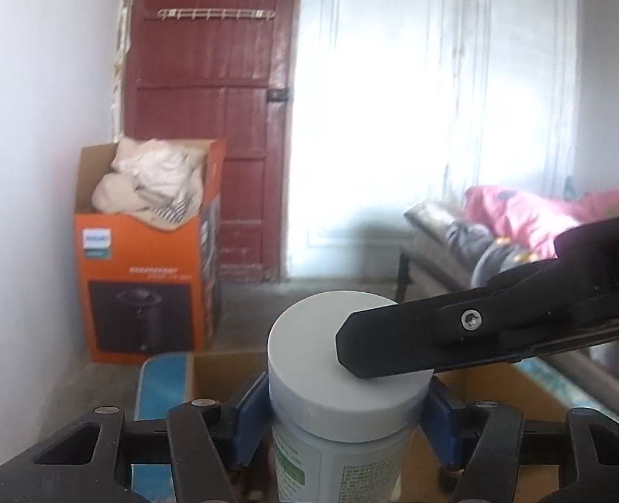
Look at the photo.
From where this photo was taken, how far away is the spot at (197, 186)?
I'd estimate 123.1cm.
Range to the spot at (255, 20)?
Maybe 178.6cm.
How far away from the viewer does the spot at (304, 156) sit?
I'd estimate 199.3cm.
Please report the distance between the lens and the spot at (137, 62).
I'd estimate 174.9cm.
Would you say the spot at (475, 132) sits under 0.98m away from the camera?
no
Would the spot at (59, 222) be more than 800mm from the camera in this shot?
yes
